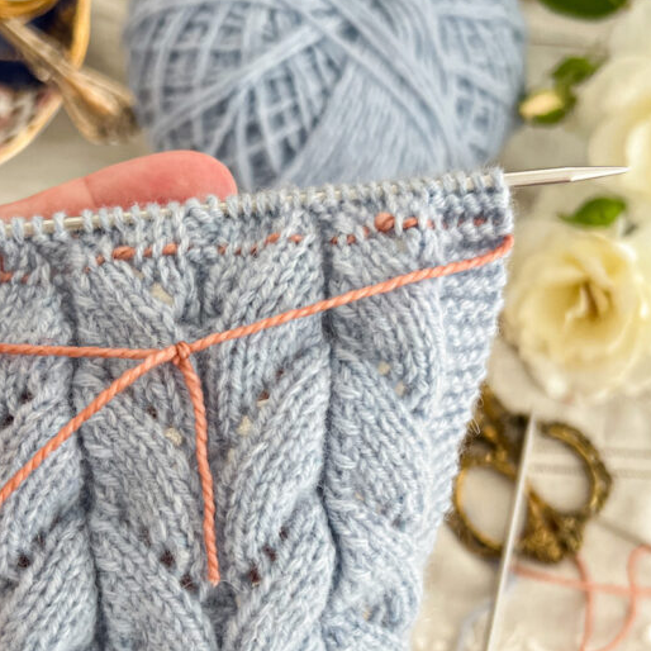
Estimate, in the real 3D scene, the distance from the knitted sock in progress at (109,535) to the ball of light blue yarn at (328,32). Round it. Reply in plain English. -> Roughly 0.14 metres.
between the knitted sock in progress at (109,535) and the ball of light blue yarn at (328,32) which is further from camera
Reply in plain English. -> Probably the ball of light blue yarn.
